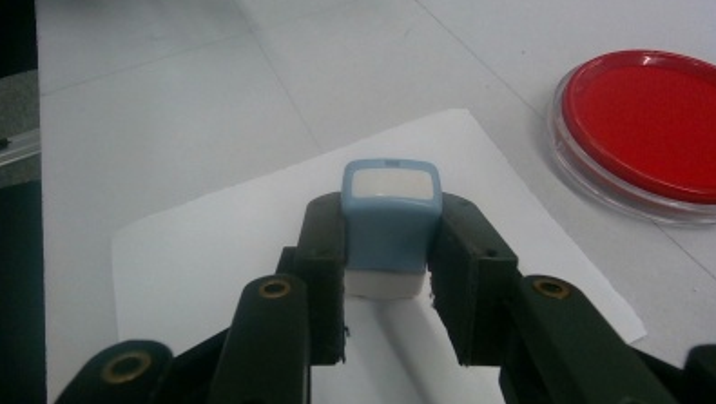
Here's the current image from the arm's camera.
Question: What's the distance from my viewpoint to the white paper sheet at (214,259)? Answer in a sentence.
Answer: The white paper sheet at (214,259) sits about 13.6 cm away.

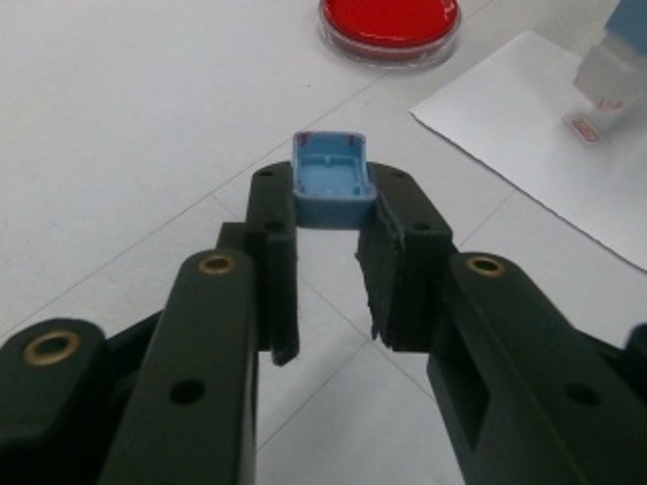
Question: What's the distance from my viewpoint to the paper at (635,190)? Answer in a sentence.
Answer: The paper at (635,190) sits about 20.1 cm away.

